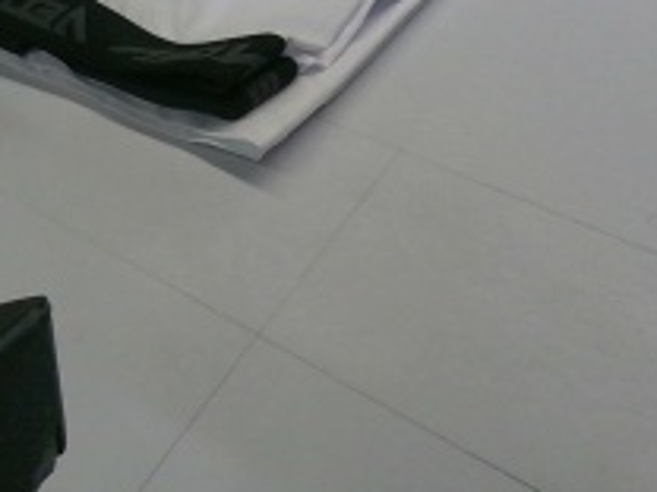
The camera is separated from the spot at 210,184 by 26.4 cm.
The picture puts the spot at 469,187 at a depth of 25.2 cm.
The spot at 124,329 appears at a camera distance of 23.0 cm.
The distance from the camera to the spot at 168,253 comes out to 24.7 cm.
